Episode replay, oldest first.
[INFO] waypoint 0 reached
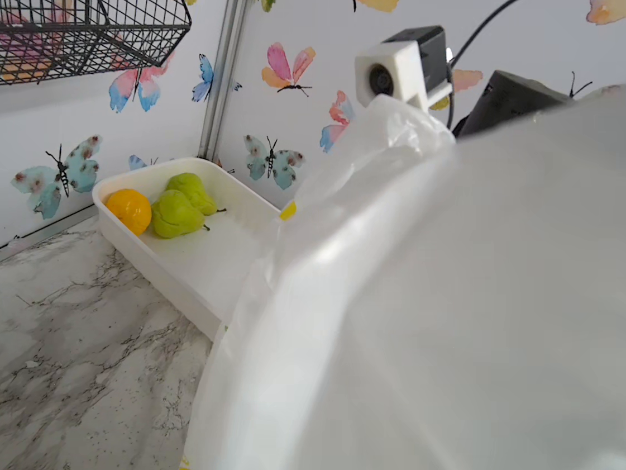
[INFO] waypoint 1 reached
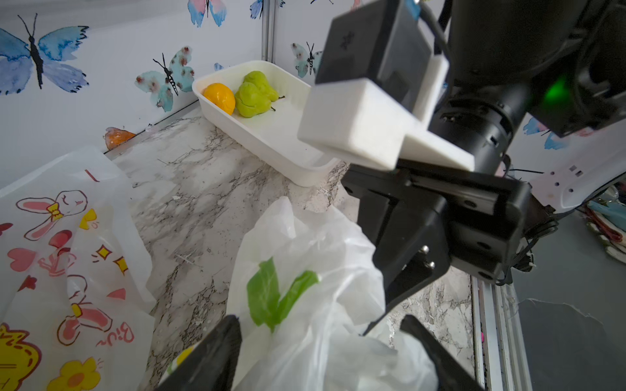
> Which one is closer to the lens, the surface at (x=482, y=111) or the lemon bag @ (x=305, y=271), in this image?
The lemon bag @ (x=305, y=271)
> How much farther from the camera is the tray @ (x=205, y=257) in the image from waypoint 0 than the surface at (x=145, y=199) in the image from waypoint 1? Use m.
0.218 m
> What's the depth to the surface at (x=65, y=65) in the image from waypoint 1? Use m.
About 0.330 m
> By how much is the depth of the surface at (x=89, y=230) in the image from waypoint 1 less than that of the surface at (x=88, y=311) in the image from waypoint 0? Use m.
0.186 m
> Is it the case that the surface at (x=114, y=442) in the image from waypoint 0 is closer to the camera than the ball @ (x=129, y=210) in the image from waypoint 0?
Yes
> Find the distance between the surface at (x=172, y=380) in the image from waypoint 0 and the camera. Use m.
About 0.422 m
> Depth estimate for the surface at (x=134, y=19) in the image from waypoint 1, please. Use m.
About 0.384 m
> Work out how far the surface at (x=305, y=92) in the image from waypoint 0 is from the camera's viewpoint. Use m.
About 0.759 m
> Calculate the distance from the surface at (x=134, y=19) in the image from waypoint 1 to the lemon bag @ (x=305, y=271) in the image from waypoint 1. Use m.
About 0.539 m
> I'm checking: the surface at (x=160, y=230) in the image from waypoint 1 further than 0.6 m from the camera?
No
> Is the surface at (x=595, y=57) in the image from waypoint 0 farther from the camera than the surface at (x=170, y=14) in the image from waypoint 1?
Yes
